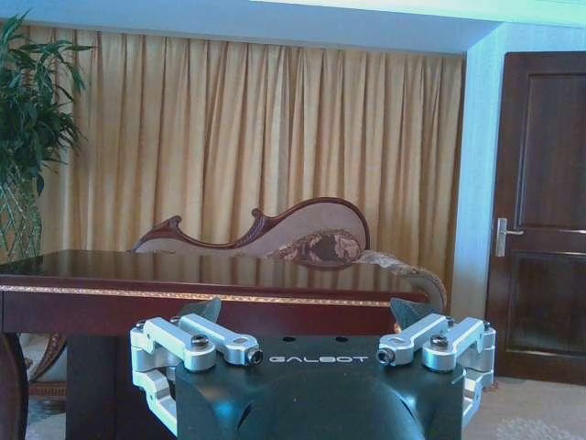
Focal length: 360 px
3D distance between point column 448, row 20 and point column 233, row 179: 192 cm
closest to lens, point column 73, row 326 or point column 448, row 20: point column 73, row 326
point column 215, row 61 z distance from camera: 300 cm
depth to point column 233, row 179: 304 cm
Euclidean point column 126, row 189–point column 215, row 61: 131 cm
farther from camera (point column 126, row 189 vs point column 502, row 195): point column 126, row 189
